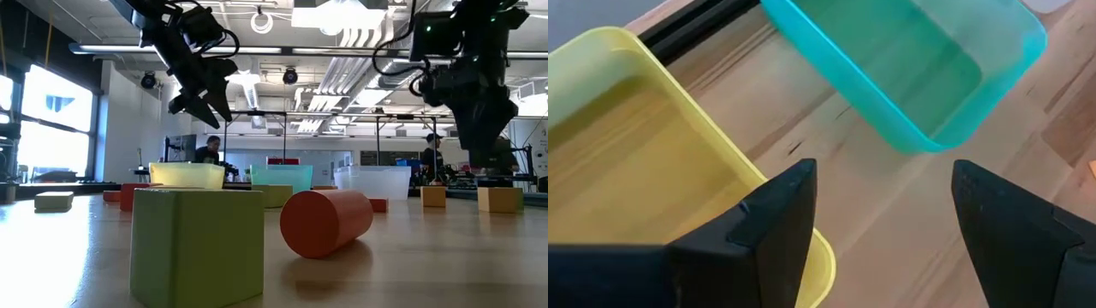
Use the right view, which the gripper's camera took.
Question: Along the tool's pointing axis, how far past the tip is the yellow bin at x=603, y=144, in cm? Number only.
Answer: 11.4

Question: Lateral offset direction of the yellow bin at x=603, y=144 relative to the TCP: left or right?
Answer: left

